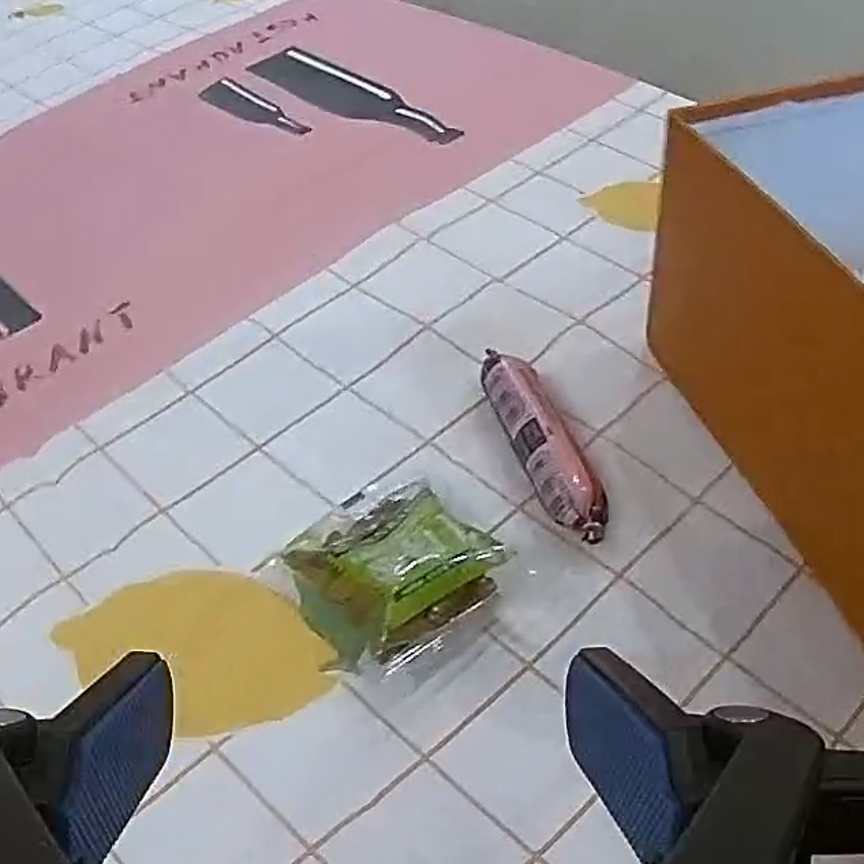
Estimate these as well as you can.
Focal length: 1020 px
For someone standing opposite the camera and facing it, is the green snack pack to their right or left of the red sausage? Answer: Right
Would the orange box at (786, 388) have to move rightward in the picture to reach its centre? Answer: No
